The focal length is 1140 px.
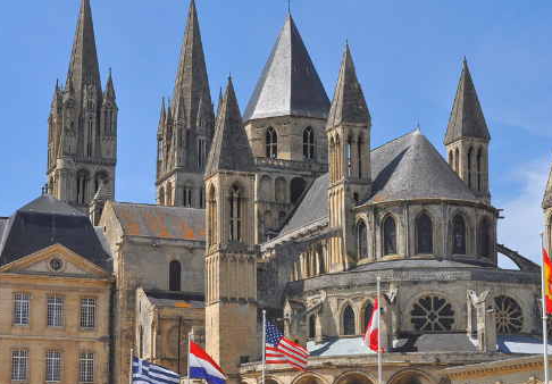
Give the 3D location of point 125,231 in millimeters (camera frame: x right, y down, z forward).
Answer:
(-9770, 2543, 73931)

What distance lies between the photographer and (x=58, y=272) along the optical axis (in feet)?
233

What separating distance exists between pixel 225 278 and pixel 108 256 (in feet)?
43.1

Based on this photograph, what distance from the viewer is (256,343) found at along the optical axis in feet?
213

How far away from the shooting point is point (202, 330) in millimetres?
68755

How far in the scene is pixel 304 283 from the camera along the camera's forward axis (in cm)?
6755

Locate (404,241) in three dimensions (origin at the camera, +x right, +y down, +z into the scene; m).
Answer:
(7.59, 2.91, 67.34)

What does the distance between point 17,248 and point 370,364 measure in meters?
25.7

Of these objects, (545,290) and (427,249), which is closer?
(545,290)

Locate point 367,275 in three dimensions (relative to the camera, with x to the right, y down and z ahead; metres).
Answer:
(5.10, 4.66, 63.72)

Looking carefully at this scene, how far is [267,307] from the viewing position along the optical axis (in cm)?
6860

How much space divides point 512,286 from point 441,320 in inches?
177

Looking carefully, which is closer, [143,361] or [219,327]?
[143,361]

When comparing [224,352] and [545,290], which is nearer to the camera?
[545,290]

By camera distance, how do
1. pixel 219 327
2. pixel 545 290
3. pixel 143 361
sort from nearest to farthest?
pixel 545 290
pixel 143 361
pixel 219 327

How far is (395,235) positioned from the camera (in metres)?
68.2

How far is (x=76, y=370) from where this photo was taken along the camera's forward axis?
2783 inches

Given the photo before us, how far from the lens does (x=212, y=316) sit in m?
65.4

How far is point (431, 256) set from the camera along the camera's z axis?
66967 millimetres

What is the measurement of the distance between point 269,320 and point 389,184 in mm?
11094

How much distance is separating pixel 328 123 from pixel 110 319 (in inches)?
735

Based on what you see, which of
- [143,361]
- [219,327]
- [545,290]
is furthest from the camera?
[219,327]

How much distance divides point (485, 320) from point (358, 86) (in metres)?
19.6
